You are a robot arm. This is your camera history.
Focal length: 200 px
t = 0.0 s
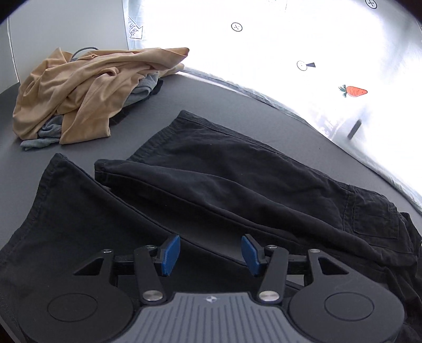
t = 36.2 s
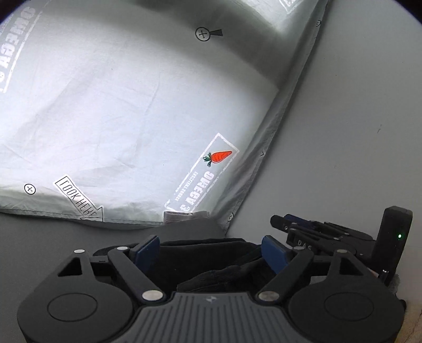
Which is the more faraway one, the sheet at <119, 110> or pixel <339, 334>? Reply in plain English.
The sheet at <119, 110> is further.
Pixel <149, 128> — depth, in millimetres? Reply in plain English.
334 mm.
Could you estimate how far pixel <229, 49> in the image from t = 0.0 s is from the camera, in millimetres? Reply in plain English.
About 436 mm from the camera.
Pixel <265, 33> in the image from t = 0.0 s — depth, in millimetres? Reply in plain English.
I'd estimate 357 mm.
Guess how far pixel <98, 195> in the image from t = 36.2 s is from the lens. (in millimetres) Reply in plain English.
Pixel <98, 195> in the image from t = 36.2 s sits about 382 mm away.
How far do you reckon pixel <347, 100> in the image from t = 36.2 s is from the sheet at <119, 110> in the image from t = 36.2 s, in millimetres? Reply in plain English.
They're about 436 mm apart.
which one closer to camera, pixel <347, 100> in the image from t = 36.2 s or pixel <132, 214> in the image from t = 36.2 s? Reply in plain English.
That's pixel <347, 100> in the image from t = 36.2 s.
